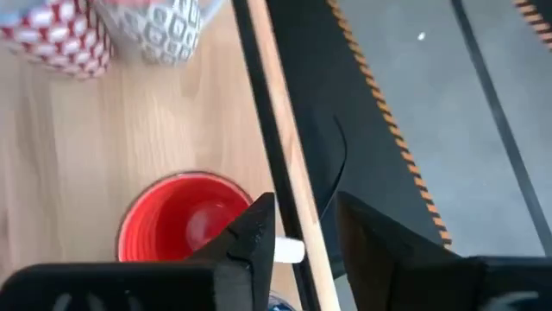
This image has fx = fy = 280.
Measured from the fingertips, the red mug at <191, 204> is 0.17m away.
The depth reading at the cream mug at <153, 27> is 0.23m.
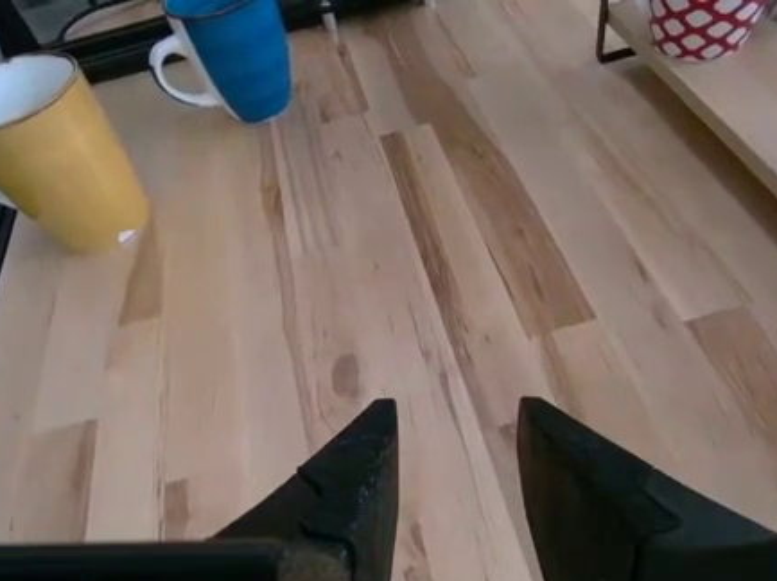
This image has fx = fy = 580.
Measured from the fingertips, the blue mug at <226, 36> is 0.44m away.
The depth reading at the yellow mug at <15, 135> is 0.36m.
